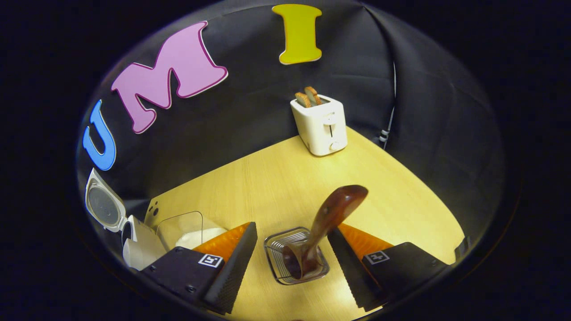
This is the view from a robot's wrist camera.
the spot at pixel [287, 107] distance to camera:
478 mm
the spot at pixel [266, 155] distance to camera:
537 mm
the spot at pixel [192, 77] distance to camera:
250 mm
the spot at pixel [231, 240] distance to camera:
102 mm
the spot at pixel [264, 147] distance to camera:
579 mm
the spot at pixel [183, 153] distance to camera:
432 mm
